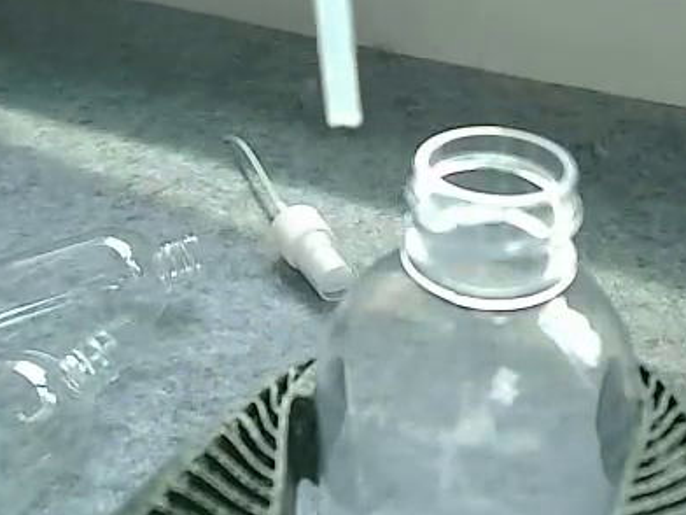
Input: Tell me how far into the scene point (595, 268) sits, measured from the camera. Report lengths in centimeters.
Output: 32.3
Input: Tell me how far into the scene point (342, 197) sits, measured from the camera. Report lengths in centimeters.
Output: 37.5
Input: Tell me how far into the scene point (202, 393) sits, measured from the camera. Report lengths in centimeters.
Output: 28.3
